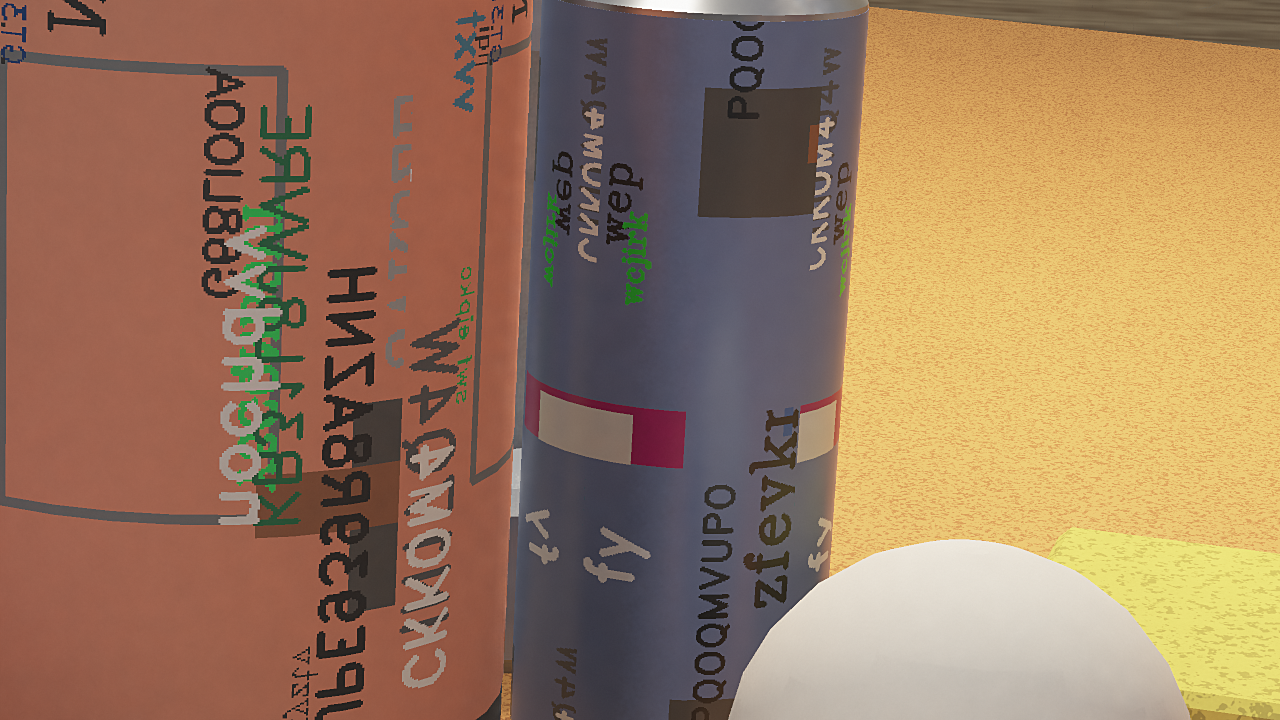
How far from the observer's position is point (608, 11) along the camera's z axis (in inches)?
19.03

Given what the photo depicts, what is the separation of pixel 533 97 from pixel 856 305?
0.327 m

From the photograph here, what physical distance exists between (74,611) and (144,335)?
38 mm

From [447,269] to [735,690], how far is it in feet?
0.431

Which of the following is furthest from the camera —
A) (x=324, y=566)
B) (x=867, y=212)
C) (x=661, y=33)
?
(x=867, y=212)

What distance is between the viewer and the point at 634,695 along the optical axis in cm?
50.6

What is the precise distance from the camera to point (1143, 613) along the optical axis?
518 mm

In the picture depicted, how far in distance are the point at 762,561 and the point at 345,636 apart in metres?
0.117

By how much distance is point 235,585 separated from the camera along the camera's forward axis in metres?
0.394

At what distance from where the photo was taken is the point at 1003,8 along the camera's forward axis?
2.844 metres

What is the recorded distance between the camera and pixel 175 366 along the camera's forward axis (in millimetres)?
386

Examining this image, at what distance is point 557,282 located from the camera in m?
0.500

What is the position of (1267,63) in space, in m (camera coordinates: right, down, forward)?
(0.288, -0.136, 1.422)

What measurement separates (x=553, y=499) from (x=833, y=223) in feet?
0.211

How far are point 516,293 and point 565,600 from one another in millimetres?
98

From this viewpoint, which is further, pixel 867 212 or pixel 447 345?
pixel 867 212

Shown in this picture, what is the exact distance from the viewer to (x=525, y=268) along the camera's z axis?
1.882ft

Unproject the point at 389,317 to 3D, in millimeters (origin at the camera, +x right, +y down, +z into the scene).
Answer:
(-32, -5, 395)

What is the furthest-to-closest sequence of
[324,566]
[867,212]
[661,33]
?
[867,212] > [661,33] > [324,566]

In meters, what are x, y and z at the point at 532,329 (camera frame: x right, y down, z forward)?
(-0.018, -0.005, 0.510)

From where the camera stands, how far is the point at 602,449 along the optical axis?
19.63 inches

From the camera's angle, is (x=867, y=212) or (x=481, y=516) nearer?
(x=481, y=516)
